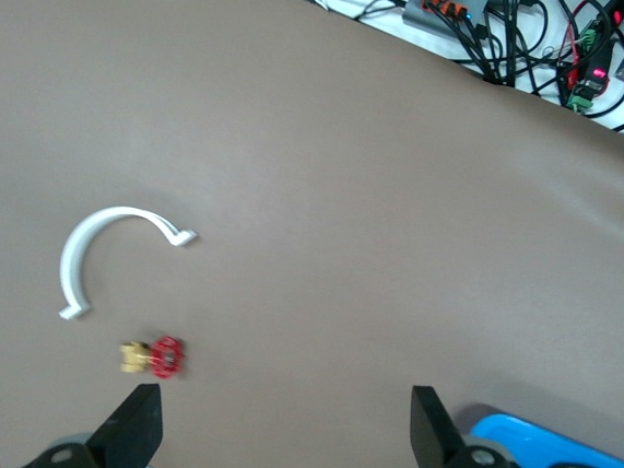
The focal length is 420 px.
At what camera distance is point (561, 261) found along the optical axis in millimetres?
535

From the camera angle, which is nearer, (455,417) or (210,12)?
(455,417)

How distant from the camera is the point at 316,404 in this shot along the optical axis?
539mm

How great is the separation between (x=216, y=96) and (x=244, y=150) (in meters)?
0.082

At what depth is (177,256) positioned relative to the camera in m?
0.560

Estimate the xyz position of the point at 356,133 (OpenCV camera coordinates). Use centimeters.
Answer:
(5.8, -13.1, 55.9)

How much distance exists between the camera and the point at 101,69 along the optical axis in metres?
0.581

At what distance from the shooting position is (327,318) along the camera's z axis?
545mm

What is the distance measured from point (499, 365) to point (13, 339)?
64.4 centimetres

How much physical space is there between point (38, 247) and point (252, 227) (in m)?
0.295

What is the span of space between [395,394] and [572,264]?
0.280 meters

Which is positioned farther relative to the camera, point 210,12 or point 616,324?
point 210,12

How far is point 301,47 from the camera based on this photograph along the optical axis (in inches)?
22.41

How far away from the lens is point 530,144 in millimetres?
547

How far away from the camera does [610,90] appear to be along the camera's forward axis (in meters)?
0.558

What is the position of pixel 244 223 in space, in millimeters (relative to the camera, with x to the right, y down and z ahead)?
(-89, -13, 558)
